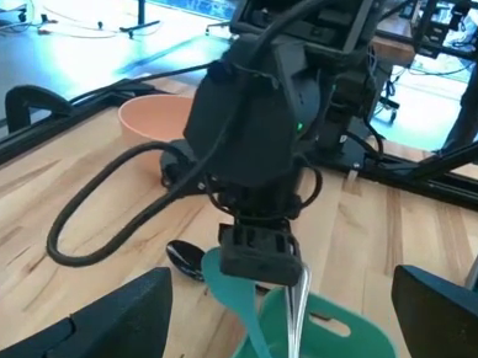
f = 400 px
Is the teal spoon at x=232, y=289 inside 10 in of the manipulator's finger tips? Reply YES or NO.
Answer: YES.
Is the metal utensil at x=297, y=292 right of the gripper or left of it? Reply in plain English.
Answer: Aligning the TCP with the metal utensil at x=297, y=292 requires a shift to the right.
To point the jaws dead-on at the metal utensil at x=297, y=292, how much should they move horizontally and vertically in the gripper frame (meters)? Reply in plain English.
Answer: In the gripper's own frame, pointing the fingers straight at the metal utensil at x=297, y=292 calls for a shift of 0.022 m to the right and 0.099 m down.
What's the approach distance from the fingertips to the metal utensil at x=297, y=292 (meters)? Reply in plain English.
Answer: Counting only the direction the gripper points, the metal utensil at x=297, y=292 is ahead of the jaw tips by 0.162 m.
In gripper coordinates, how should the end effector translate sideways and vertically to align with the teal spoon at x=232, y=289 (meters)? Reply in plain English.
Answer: The in-plane displacement from the gripper axis to the teal spoon at x=232, y=289 amounts to 0.026 m to the left and 0.100 m down.
